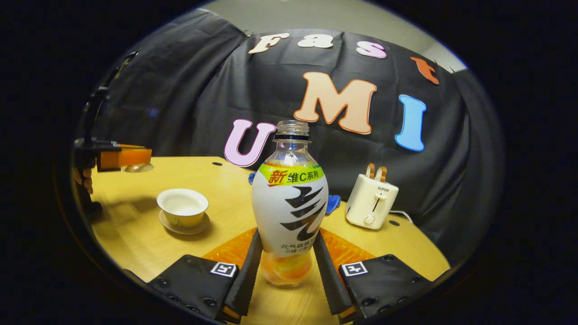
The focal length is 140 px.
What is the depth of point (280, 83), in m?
0.61
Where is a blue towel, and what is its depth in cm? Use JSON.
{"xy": [334, 201], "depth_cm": 45.5}
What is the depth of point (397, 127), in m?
0.43
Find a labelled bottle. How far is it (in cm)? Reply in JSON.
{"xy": [290, 195], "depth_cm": 7.8}
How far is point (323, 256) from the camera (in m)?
0.08
